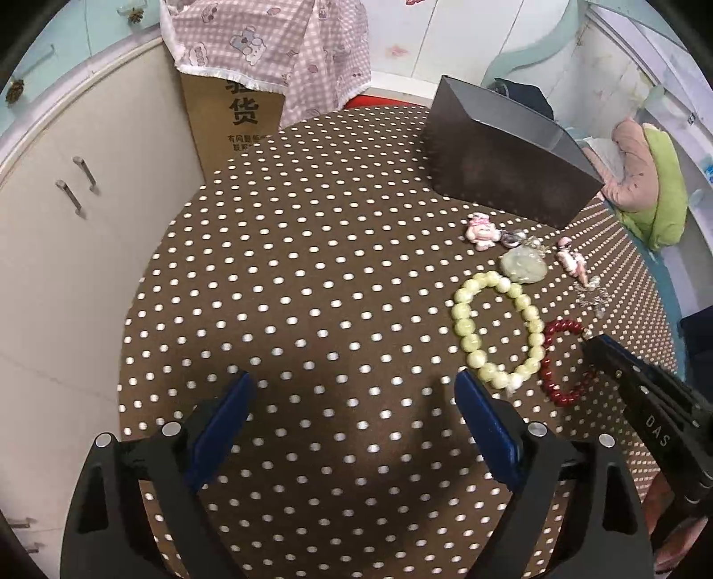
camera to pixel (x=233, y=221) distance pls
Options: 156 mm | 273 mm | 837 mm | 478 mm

156 mm

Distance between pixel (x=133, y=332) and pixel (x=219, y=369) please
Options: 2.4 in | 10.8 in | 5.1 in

2.4 in

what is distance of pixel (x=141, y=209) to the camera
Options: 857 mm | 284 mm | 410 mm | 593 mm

593 mm

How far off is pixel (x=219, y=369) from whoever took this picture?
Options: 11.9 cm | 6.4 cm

11.9 cm

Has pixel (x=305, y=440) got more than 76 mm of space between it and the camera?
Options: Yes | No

Yes

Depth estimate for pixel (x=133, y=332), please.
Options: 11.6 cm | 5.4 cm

11.6 cm

